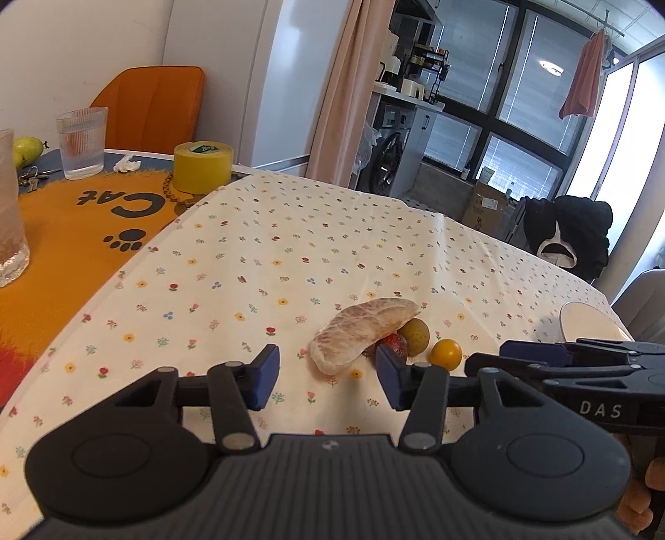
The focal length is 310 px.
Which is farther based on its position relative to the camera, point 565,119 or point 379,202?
point 565,119

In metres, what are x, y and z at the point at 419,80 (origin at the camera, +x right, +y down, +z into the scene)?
(0.783, -1.738, 2.242)

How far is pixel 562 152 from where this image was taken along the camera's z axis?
190.5cm

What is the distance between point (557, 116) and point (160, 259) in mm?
2914

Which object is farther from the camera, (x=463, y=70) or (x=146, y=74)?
(x=463, y=70)

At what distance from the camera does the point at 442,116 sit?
7.782 feet

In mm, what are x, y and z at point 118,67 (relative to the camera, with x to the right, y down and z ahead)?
(-736, -733, 687)

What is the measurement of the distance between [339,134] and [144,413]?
1.178 metres

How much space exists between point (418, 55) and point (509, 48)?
33.26 inches

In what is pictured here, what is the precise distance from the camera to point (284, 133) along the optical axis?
2.985ft

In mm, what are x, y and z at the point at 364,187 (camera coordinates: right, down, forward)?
(193, -512, 1701)

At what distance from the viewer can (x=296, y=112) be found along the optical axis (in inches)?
35.53

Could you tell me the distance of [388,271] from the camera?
12.05 inches

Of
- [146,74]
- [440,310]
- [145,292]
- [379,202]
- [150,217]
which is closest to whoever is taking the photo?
[145,292]

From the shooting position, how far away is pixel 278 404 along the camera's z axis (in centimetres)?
16.6

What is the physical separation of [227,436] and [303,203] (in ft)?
1.140

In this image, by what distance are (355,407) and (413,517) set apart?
0.144 metres

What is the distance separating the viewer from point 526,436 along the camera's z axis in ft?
0.172

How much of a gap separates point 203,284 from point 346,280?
0.123 meters

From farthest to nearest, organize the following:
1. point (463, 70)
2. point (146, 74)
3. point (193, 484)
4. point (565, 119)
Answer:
1. point (463, 70)
2. point (565, 119)
3. point (146, 74)
4. point (193, 484)

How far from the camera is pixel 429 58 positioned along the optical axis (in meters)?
2.085

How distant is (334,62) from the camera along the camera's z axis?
90.3cm

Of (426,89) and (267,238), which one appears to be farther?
(426,89)
